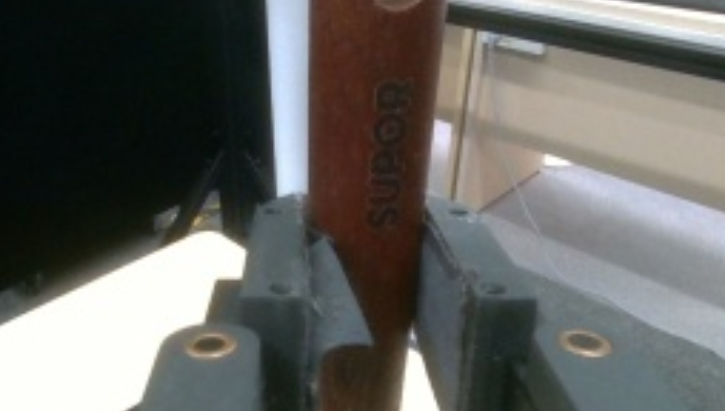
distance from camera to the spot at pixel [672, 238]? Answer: roughly 6.7 feet
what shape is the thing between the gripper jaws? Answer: long and roughly cylindrical
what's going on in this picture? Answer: a gripper with dark grey jaws is around an upright reddish-brown wooden handle marked "supor", with a white surface and some office-like furniture behind it.
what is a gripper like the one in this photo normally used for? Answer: it's used for grabbing and holding objects.
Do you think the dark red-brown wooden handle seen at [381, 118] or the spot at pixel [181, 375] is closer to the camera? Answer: the spot at pixel [181, 375]
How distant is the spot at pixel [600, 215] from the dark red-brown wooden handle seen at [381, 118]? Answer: roughly 7.1 feet
